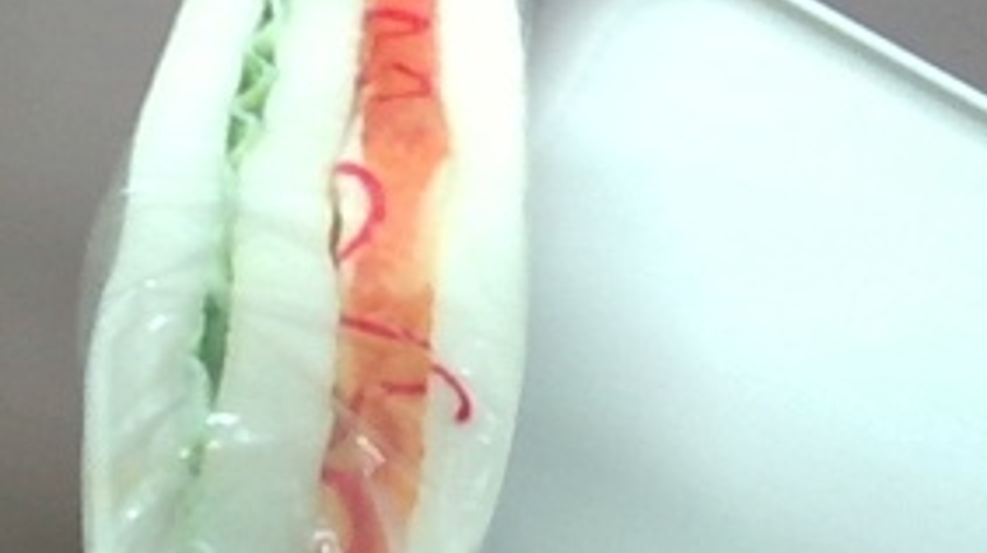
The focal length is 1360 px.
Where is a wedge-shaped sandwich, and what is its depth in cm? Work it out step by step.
Position in the image: (309, 425)
Edge pixels: (85, 500), (495, 500)
Apparent size = 495 - 85 = 410 px
Physical size ≈ 4.3 cm
Distance from the camera = focal length · physical size / apparent size = 1360 · 4.3 / 410 = 14.3 cm
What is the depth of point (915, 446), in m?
0.343
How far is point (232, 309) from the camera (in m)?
0.151
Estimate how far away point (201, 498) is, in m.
0.137
